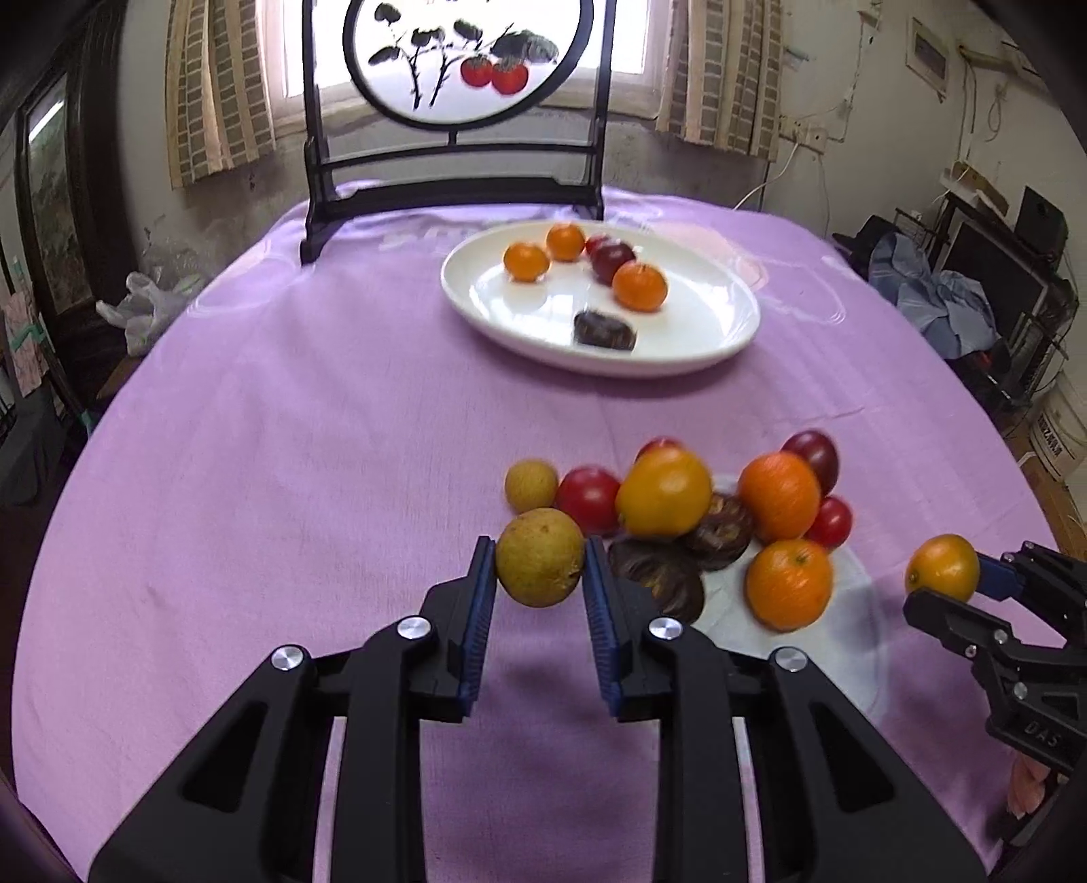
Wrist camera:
### What's the minimum gripper opening that fits around the small yellow-brown round fruit near (541, 547)? (in m) Answer in a sentence.
The small yellow-brown round fruit near (541, 547) is approximately 0.024 m in width.

### In terms of depth, which comes first from the camera: the small yellow-brown round fruit near (541, 547) or the purple cloth? Answer in a sentence.
Looking at the small yellow-brown round fruit near (541, 547) and the purple cloth, what sits nearer the lens is the small yellow-brown round fruit.

### Could you estimate how far the yellow fruit near (666, 492) is from the camera? (in m) Answer in a sentence.
Looking through the camera, the yellow fruit near (666, 492) is about 0.156 m away.

